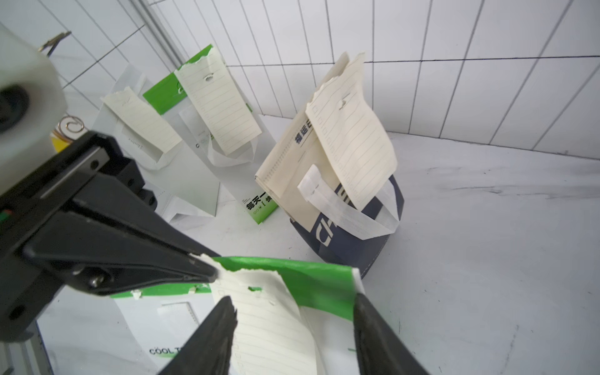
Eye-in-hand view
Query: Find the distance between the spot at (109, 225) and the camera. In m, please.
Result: Roughly 0.113 m.
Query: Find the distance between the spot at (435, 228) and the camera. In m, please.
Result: Roughly 0.329 m.
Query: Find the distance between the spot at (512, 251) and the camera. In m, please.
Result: Roughly 0.285 m.
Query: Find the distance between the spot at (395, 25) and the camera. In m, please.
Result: Roughly 0.322 m.
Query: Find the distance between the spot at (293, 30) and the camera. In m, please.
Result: Roughly 0.411 m.
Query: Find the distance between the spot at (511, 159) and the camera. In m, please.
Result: Roughly 0.349 m.
